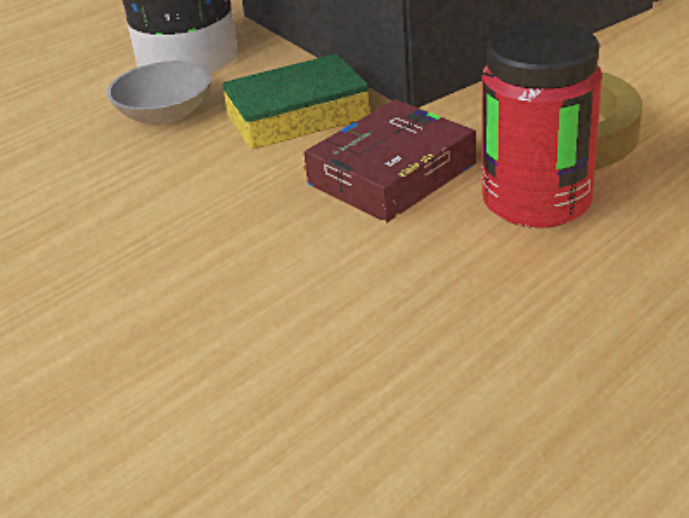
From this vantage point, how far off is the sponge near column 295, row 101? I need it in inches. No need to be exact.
Around 27 in
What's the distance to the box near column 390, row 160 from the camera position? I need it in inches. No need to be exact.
Around 24 in
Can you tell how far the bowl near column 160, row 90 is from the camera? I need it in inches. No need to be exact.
Around 30 in
